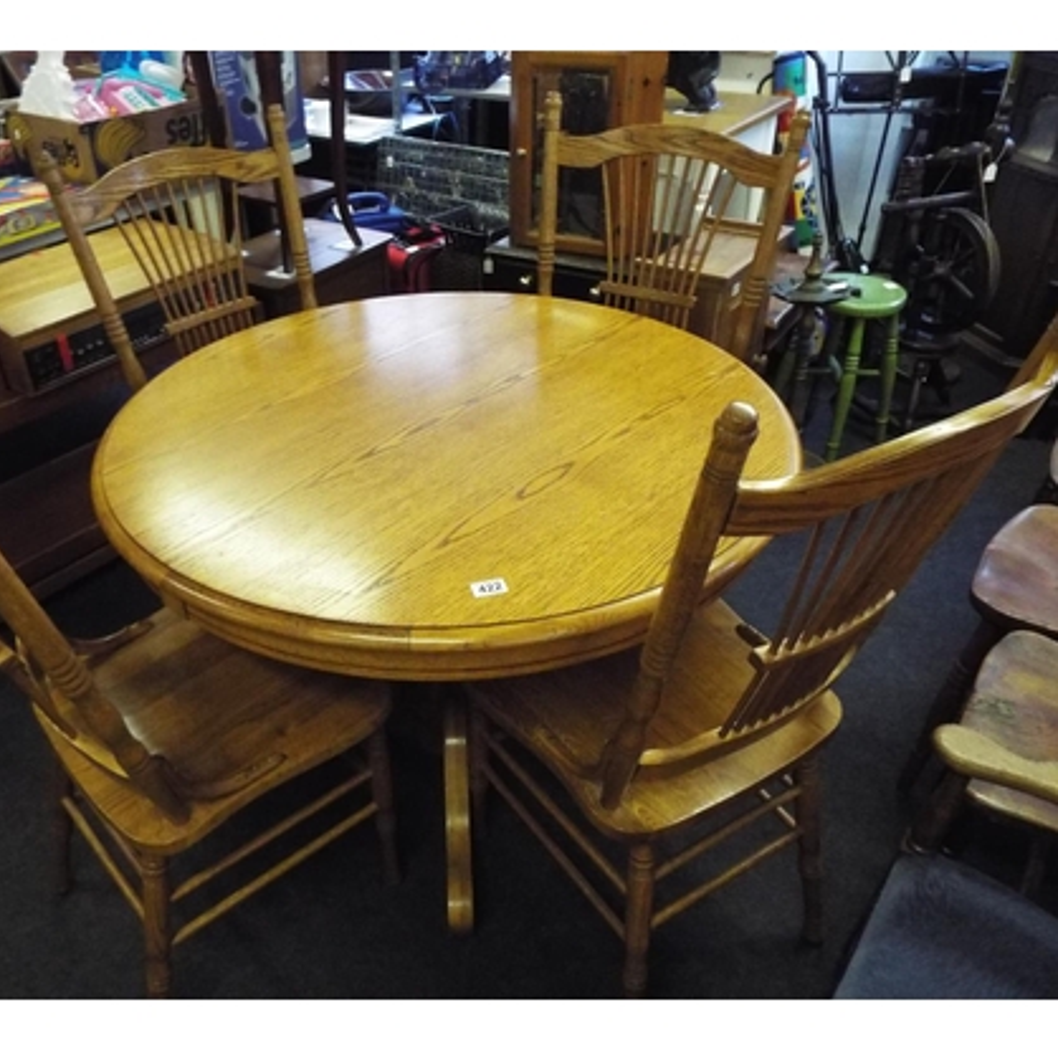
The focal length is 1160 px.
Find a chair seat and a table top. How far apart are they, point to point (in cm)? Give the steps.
Chair seat: at (679, 720), depth ≈ 159.6 cm
Table top: at (426, 482), depth ≈ 160.7 cm
Gap in the image plane ≈ 47.8 cm
Depth gap = 160.7 - 159.6 = 1.1 cm
Distance = sqrt(gap in the image plane^2 + depth gap^2) = sqrt(47.8^2 + 1.1^2) = 47.8 cm
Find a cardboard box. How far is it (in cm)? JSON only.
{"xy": [107, 137], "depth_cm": 243.1}
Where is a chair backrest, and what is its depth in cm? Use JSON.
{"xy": [183, 236], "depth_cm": 216.9}
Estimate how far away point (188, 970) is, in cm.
181.9
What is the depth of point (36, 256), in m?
2.44
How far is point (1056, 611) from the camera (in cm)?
176.7
